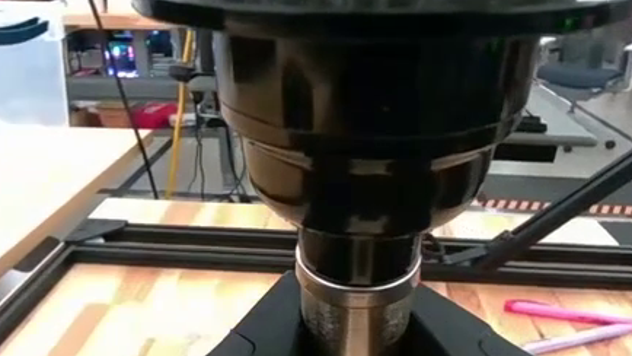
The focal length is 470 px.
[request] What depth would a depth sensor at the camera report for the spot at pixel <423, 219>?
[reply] about 6.6 cm
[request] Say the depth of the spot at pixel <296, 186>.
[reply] about 6.6 cm
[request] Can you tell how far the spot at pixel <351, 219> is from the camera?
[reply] about 6.6 cm
